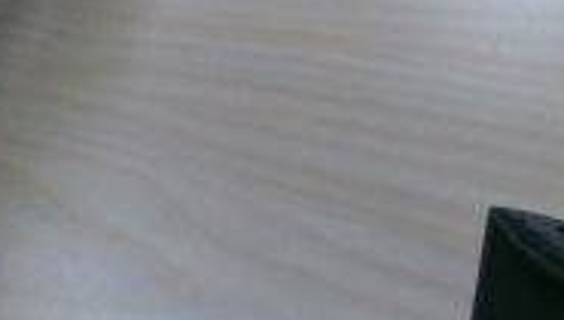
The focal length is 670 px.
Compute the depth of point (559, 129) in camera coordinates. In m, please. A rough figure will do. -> 0.18
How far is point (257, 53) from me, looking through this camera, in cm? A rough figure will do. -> 19
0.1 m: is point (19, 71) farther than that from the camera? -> yes
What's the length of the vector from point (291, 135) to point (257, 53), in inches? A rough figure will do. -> 1
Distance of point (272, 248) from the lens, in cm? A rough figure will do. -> 16
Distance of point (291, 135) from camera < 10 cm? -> no
